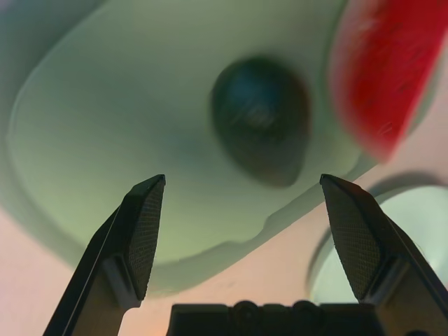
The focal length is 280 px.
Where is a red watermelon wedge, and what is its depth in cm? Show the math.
Location: (386, 50)
Endpoints: (333, 47), (425, 85)
Size in the image = √((425 - 333)² + (85 - 47)²) = 100 px
True size ≈ 6.9 cm
Depth = focal length · true size / size in the image = 280 · 6.9 / 100 = 19.3 cm
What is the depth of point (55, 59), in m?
0.15
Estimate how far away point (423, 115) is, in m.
0.23
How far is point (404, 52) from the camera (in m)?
0.18
